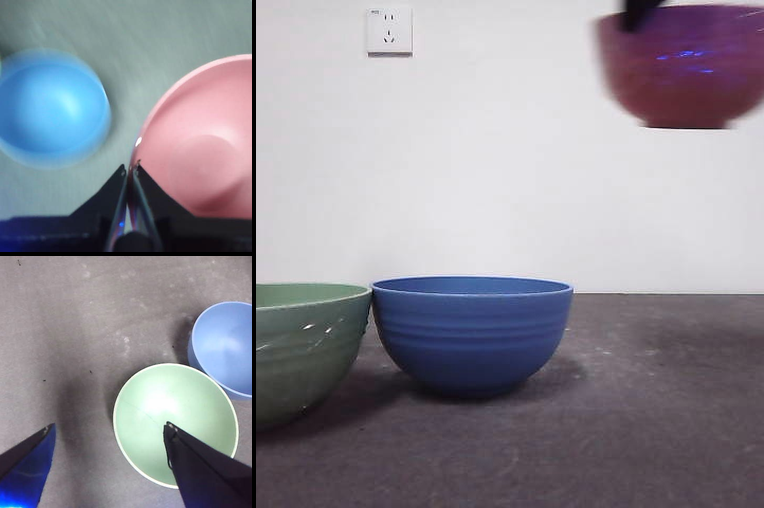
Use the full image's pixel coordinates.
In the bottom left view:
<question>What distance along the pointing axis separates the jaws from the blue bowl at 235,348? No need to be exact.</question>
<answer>~28 centimetres.</answer>
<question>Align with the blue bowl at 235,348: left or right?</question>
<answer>Right.</answer>
